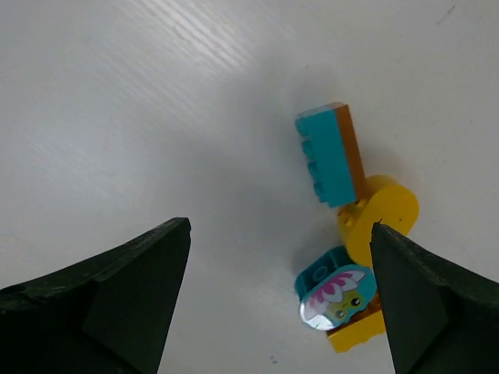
Suppose the gripper slides to the right. Is it moving away from the teal-and-orange brick at (327, 154)? (yes/no)
Answer: no
For avoiding the yellow brick at (356, 332), which lateral direction is correct for the gripper?
Answer: left
For reaching the yellow brick at (356, 332), does the teal-and-orange brick at (327, 154) go up or down in the picture?
Answer: down
Does a forward move of 18 centimeters take the gripper's fingertips past the teal-and-orange brick at (327, 154)? (yes/no)
Answer: yes
